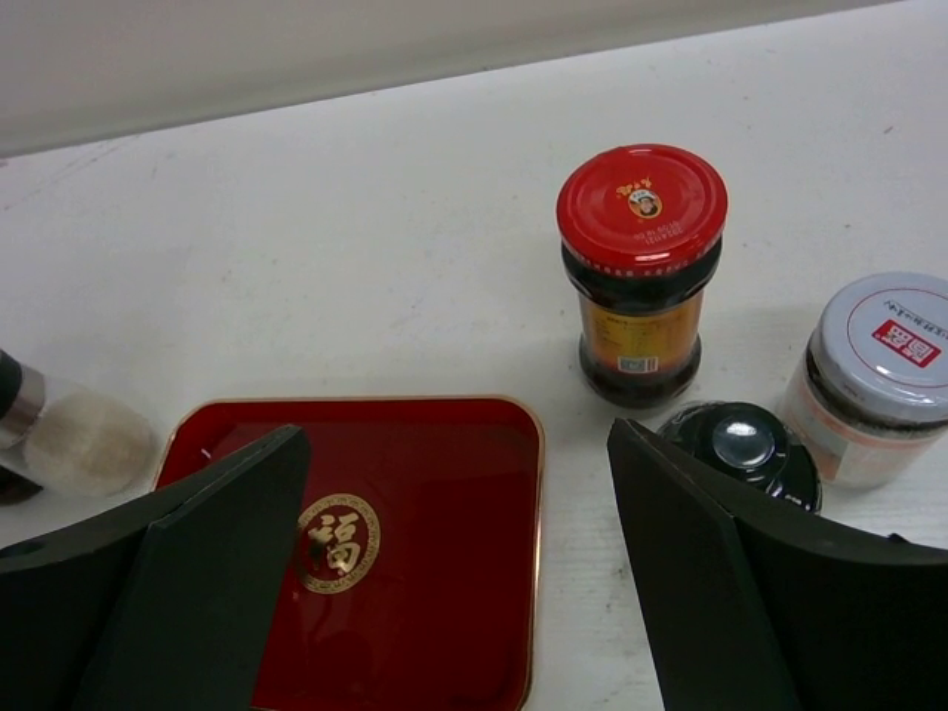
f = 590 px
<question>Along the line the hand is pointing, how far ahead of the fingertips does the red-capped jar seen at (643,208) lie?</question>
<answer>11.1 cm</answer>
<question>distance left right from fingers to the red-capped jar seen at (643,208)?</question>
<answer>7.1 cm right</answer>
